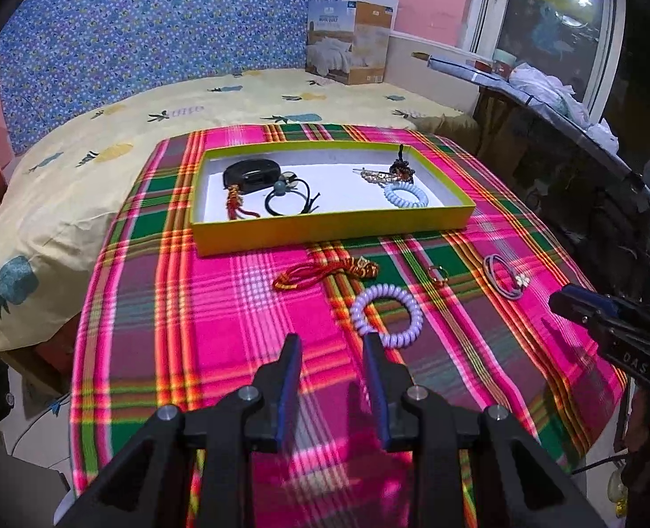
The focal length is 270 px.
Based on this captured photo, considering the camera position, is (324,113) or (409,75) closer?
(324,113)

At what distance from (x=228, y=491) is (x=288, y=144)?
0.332m

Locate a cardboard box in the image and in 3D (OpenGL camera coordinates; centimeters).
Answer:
(350,42), at (12.4, 114.1, -105.3)

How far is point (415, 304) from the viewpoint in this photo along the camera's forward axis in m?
0.191

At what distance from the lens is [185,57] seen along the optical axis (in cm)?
91.6

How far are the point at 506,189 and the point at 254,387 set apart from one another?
50.1 cm

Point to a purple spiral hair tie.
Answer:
[387, 315]

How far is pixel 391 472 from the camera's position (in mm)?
115

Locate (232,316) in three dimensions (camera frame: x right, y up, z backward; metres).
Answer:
(-0.063, -0.035, -0.176)

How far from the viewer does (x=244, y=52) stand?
3.580 feet

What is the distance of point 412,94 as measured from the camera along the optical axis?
4.037 feet

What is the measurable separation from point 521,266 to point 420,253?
0.139 m

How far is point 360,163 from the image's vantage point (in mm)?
352

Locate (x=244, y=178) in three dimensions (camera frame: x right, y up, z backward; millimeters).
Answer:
(-83, 88, -263)

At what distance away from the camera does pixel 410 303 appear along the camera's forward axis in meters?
0.192

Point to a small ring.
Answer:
(438, 273)

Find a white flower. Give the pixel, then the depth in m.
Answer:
[508, 277], 0.237 m

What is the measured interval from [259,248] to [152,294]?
0.096 meters

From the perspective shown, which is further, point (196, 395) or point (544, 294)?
point (544, 294)

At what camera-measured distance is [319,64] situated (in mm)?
1288

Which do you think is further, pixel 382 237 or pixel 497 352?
pixel 382 237

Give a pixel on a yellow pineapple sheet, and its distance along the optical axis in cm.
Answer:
(114, 144), 53.1 cm

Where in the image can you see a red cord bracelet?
(322, 272)
